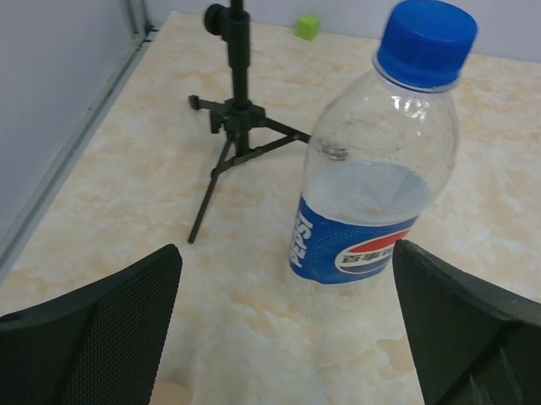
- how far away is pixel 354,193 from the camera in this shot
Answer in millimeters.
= 160
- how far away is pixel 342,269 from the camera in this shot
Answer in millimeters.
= 220
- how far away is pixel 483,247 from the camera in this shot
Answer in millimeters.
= 337
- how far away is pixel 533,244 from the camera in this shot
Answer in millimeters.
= 341
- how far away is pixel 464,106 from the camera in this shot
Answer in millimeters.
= 461
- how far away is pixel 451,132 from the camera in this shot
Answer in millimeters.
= 144
